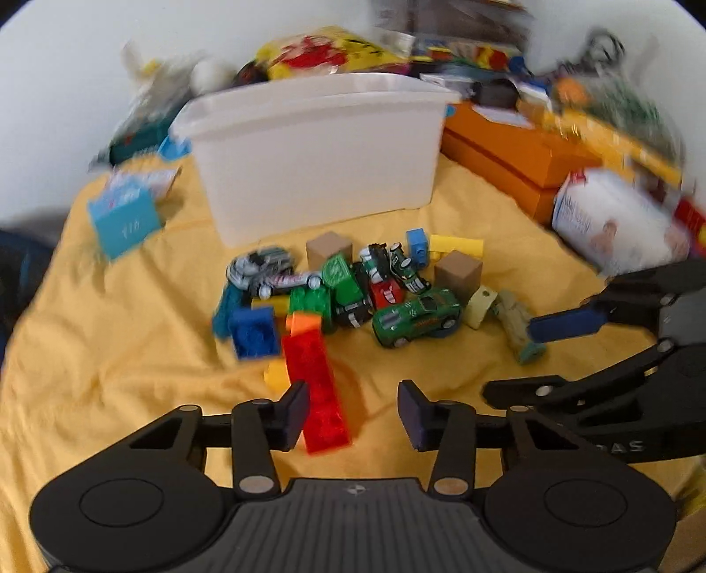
The estimated depth of the clutter at 486,57 from the camera is 464 mm.
The white bin at 318,150 is at a depth of 265 mm.
The camera's distance to the spot at 595,273 comes out to 270 mm.
The camera's distance to the spot at 516,299 comes out to 244 mm.
Along the camera's viewing axis, the spot at 126,86 is 485 mm out.
The spot at 166,74 has a depth from the camera of 438 mm.
distance from the white bin at 318,150 to the spot at 348,303 is roughly 142 mm
